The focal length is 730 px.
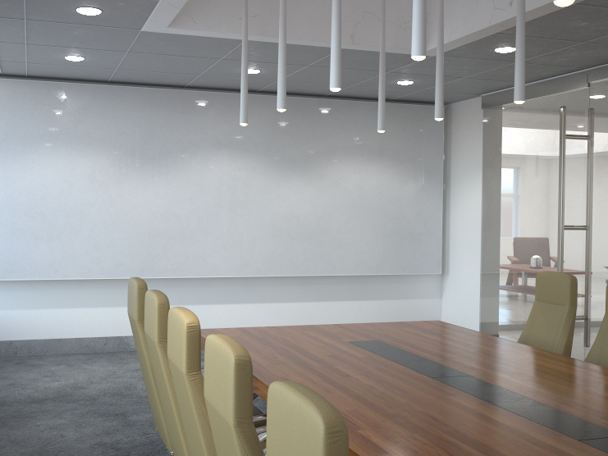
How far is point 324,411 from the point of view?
5.95 ft

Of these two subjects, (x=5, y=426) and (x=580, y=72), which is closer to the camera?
(x=5, y=426)

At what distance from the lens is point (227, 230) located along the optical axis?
9.70 meters

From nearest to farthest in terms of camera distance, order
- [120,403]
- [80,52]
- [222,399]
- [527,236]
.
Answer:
[222,399] < [120,403] < [80,52] < [527,236]

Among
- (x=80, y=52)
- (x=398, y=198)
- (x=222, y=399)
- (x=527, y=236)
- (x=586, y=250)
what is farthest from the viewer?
(x=398, y=198)

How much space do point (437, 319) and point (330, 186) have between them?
271 cm

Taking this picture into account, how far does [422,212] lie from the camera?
35.3ft

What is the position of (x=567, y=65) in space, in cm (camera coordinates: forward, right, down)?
(806, 285, -177)

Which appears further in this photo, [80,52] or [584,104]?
[584,104]

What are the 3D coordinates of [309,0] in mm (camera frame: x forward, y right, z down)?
(6839, 53, -2146)

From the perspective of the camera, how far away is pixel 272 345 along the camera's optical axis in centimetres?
534

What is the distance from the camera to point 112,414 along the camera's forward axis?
21.5 feet

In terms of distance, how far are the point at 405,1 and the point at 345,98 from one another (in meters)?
3.33

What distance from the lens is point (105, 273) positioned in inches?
360

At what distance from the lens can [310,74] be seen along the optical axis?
339 inches

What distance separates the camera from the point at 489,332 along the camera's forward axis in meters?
9.98

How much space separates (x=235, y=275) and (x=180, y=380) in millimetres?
6338

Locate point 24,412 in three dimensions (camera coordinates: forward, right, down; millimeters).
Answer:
(6550, -2563, 1689)

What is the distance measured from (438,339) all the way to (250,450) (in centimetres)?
346

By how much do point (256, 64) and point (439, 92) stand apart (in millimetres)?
2824

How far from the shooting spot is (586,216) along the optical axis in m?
8.32

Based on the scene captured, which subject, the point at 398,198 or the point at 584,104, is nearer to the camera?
the point at 584,104

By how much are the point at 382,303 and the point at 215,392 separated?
822 cm
